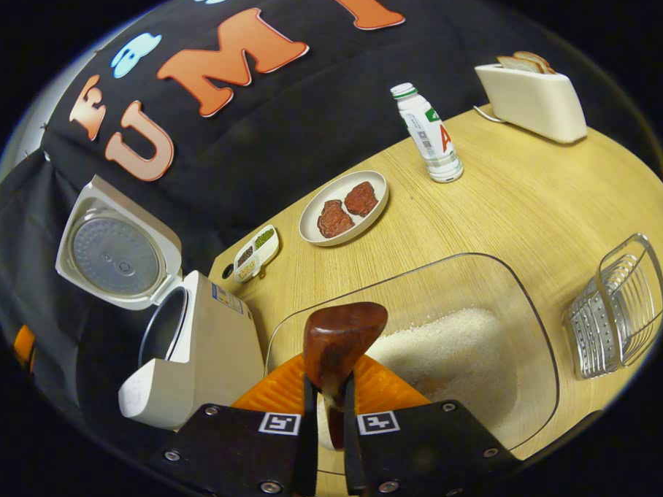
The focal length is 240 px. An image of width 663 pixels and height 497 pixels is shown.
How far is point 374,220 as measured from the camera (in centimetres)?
38.1

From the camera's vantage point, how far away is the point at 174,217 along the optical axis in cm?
76.1

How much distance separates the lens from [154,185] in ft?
2.090

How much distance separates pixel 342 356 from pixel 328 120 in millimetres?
644

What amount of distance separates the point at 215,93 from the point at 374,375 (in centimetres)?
73.6

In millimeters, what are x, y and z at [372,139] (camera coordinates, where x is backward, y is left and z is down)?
(-597, -119, -355)

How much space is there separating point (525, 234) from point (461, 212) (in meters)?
0.105

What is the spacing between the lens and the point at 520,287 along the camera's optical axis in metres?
0.177

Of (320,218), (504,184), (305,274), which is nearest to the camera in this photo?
(504,184)

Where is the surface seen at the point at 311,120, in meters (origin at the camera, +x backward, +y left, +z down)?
(-0.551, 0.053, -0.395)

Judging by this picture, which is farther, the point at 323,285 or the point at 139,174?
the point at 139,174

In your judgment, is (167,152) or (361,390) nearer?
(361,390)

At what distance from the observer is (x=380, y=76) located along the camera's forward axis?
443 millimetres

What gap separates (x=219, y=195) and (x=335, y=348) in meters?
0.779

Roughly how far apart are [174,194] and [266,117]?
0.452m

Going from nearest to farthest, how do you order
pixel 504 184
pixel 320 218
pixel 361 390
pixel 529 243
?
pixel 361 390 → pixel 529 243 → pixel 504 184 → pixel 320 218

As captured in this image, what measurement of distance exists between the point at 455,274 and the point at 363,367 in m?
0.180

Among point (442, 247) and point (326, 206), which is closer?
point (442, 247)

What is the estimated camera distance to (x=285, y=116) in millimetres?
535

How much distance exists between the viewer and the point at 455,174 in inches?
12.73

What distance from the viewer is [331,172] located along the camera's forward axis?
0.686 meters

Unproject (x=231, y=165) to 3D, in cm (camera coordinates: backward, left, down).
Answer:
(-63.5, 30.9, -29.2)

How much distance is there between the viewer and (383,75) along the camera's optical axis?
1.441ft
